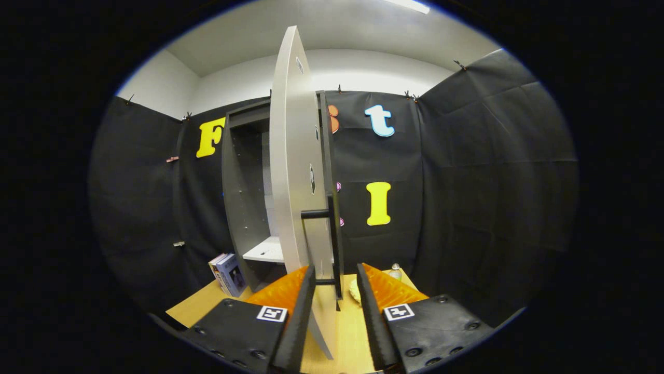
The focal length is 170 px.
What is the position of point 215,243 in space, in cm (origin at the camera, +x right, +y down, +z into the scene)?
(-83.1, 42.5, 85.8)

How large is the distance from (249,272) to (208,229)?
1.977 ft

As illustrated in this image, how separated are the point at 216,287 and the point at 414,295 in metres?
1.030

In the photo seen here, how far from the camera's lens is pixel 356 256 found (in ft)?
3.541

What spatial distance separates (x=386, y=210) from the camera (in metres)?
1.109

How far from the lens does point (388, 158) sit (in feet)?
3.621

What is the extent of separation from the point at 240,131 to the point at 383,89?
46.85 inches

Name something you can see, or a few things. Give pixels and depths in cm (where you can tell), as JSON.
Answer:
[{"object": "dark bar handle", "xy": [333, 236]}, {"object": "pale shelf", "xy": [266, 250], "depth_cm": 60.1}, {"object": "wooden bench", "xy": [197, 307]}, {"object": "tall grey shoe cabinet", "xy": [241, 197], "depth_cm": 59.2}, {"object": "small bottle", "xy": [395, 271]}]

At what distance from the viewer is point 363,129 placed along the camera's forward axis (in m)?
1.078

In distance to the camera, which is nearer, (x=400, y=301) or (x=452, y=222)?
(x=400, y=301)

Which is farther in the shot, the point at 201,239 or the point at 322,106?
the point at 201,239

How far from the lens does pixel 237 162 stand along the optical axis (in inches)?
22.48

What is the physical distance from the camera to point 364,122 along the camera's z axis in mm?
1075

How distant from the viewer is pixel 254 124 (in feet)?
1.831

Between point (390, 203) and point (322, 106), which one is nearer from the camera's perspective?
point (322, 106)

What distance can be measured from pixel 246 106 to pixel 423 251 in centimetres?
148.7

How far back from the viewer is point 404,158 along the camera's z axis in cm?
111.7

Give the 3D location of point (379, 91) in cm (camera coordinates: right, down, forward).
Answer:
(35.2, -93.5, 111.8)
